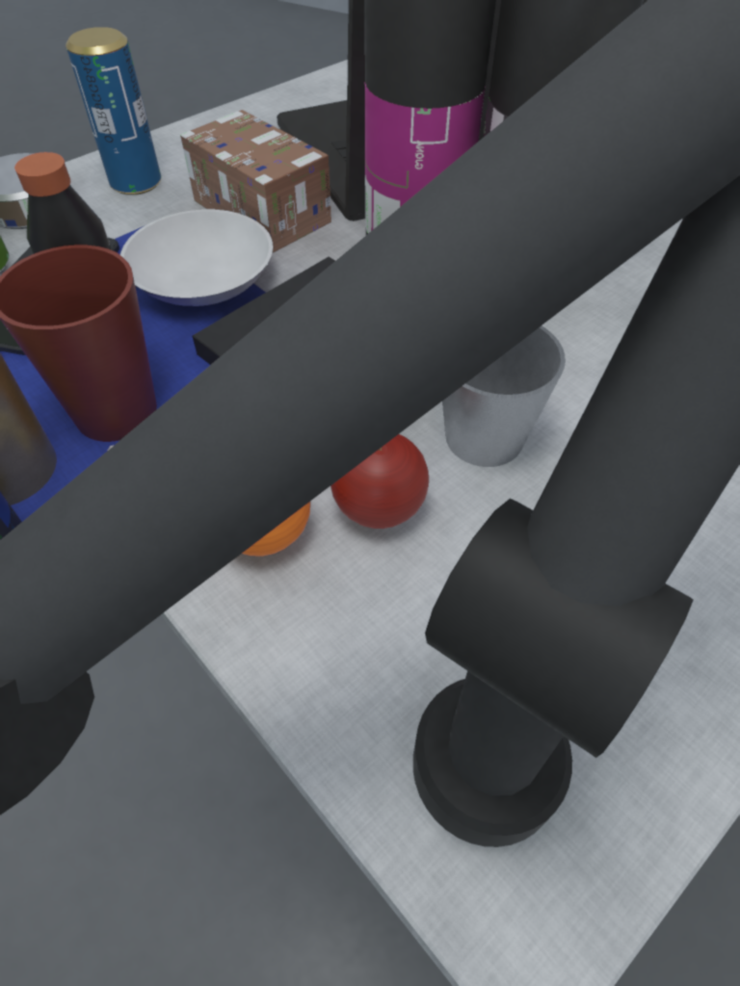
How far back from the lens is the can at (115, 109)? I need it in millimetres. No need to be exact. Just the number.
629
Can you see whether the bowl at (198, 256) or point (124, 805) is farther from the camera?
point (124, 805)
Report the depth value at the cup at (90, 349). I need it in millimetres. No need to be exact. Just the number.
417
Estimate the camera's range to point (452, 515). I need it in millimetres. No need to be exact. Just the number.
456
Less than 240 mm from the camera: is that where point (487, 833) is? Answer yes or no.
no
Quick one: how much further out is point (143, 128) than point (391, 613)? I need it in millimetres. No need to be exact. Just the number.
245
